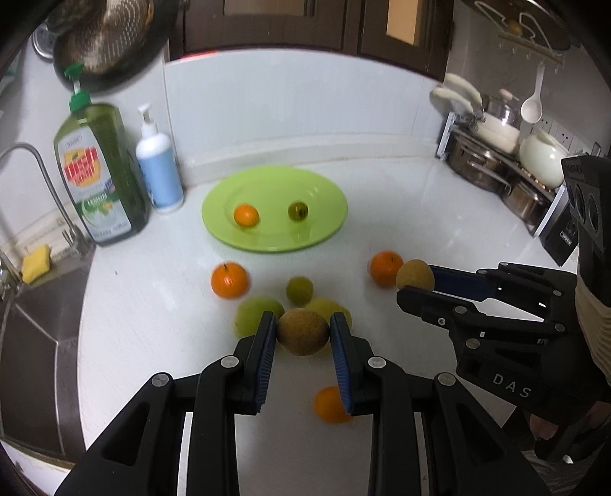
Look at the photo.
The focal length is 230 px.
1. Please provide the camera-relative position of the stemmed mandarin as an (x, y, z) triple in millimeters, using the convention x right, y down, z forward.
(-73, 22, 228)
